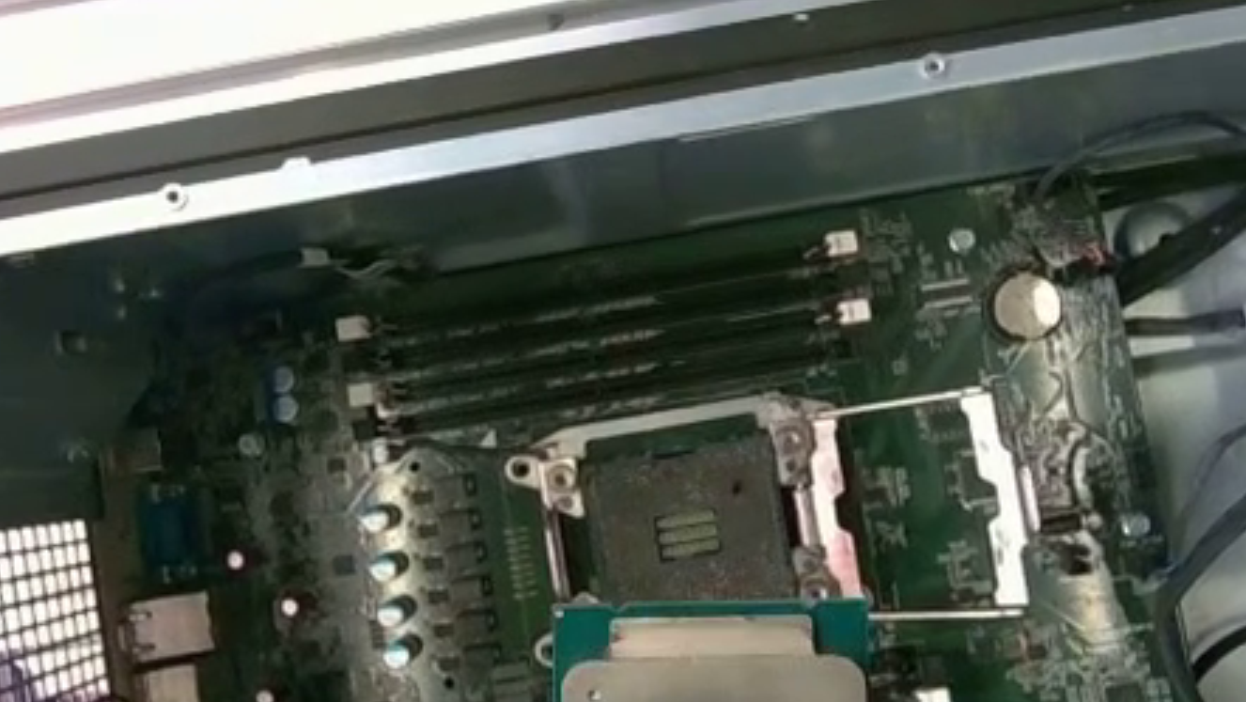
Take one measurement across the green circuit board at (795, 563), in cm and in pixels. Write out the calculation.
Actual span ≈ 28.2 cm
Edges: (218, 626), (1157, 525)
Span in the image = √((1157 − 218)² + (626 − 525)²) = 944 px
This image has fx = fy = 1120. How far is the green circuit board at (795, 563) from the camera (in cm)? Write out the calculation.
Distance = focal length × actual span / span in the image = 1120 × 28.2 / 944 = 33.5 cm
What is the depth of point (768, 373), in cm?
34.3
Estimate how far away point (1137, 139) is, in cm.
33.0
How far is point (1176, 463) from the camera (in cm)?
35.2
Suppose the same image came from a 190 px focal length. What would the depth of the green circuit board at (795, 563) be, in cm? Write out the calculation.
Distance = focal length × actual span / span in the image = 190 × 28.2 / 944 = 5.7 cm
